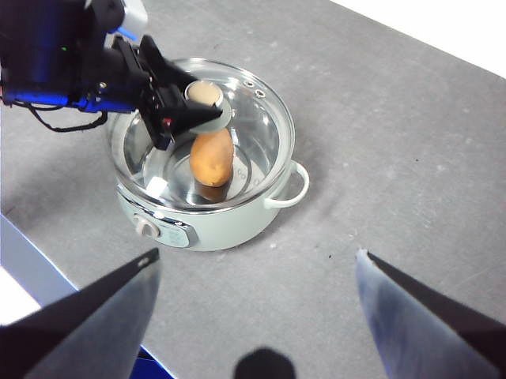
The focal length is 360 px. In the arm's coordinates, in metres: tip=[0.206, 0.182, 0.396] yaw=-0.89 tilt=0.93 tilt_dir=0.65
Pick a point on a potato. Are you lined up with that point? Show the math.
Potato: at (212, 158)
Spot straight below the gripper: (241, 368)
Offset right in the picture ≈ -0.051 m
Offset up in the picture ≈ 0.250 m
Picture right, in the arm's axes = (cos(yaw), sin(yaw)) = (cos(-0.89), sin(-0.89)) = (0.629, -0.777)
Picture up, in the arm's axes = (-sin(yaw), cos(yaw)) = (0.777, 0.629)
Move = offset right × picture right + offset up × picture up = -0.051 × (0.629, -0.777) + 0.250 × (0.777, 0.629) = (0.162, 0.197) m
Target = tip + move = (0.206, 0.182) + (0.162, 0.197) = (0.368, 0.379) m
Distance to move = √(0.162² + 0.197²) = 0.255 m
Lined up (within 0.02 m)? 0.255 ≥ 0.02, so no
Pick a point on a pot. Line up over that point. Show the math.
Pot: at (238, 225)
Spot straight below the gripper: (241, 368)
Offset right in the picture ≈ -0.011 m
Offset up in the picture ≈ 0.153 m
Picture right, in the arm's axes = (cos(yaw), sin(yaw)) = (cos(-0.89), sin(-0.89)) = (0.629, -0.777)
Picture up, in the arm's axes = (-sin(yaw), cos(yaw)) = (0.777, 0.629)
Move = offset right × picture right + offset up × picture up = -0.011 × (0.629, -0.777) + 0.153 × (0.777, 0.629) = (0.112, 0.105) m
Target = tip + move = (0.206, 0.182) + (0.112, 0.105) = (0.318, 0.287) m
Distance to move = √(0.112² + 0.105²) = 0.154 m
Lined up before the move (within 0.02 m)? 0.154 ≥ 0.02, so no
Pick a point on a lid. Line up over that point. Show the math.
Lid: at (238, 118)
Spot straight below the gripper: (241, 368)
Offset right in the picture ≈ -0.018 m
Offset up in the picture ≈ 0.319 m
Picture right, in the arm's axes = (cos(yaw), sin(yaw)) = (cos(-0.89), sin(-0.89)) = (0.629, -0.777)
Picture up, in the arm's axes = (-sin(yaw), cos(yaw)) = (0.777, 0.629)
Move = offset right × picture right + offset up × picture up = -0.018 × (0.629, -0.777) + 0.319 × (0.777, 0.629) = (0.237, 0.215) m
Target = tip + move = (0.206, 0.182) + (0.237, 0.215) = (0.443, 0.397) m
Distance to move = √(0.237² + 0.215²) = 0.320 m
Lined up before the move (within 0.02 m)? 0.320 ≥ 0.02, so no
